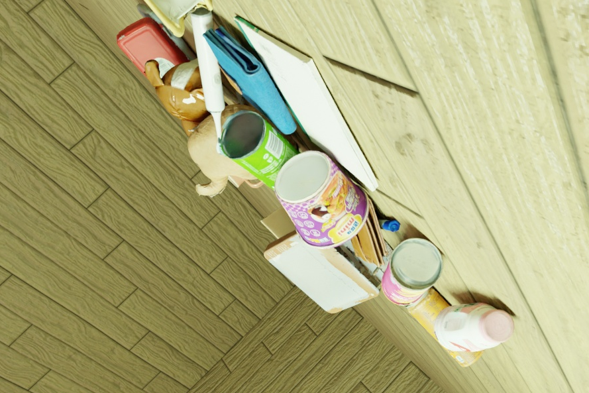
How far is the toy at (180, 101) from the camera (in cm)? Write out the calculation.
Opposite edges: (149, 60), (190, 134)
True span ≈ 13.7 cm
Span in pixels = √((190 - 149)² + (134 - 60)²) = 85 px
Focal length ≈ 610 px
Distance from the camera = focal length × true span / span in pixels = 610 × 13.7 / 85 = 98.3 cm
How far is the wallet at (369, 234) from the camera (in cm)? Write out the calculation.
Opposite edges: (367, 197), (386, 257)
True span ≈ 9.5 cm
Span in pixels = √((386 - 367)² + (257 - 197)²) = 63 px
Distance from the camera = focal length × true span / span in pixels = 610 × 9.5 / 63 = 92.0 cm
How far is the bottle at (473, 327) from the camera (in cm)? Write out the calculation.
Opposite edges: (434, 331), (514, 323)
True span ≈ 10.8 cm
Span in pixels = √((514 - 434)² + (331 - 323)²) = 80 px
Distance from the camera = focal length × true span / span in pixels = 610 × 10.8 / 80 = 82.3 cm
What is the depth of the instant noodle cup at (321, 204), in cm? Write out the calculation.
Opposite edges: (284, 164), (354, 236)
True span ≈ 13.4 cm
Span in pixels = √((354 - 284)² + (236 - 164)²) = 100 px
Distance from the camera = focal length × true span / span in pixels = 610 × 13.4 / 100 = 81.7 cm
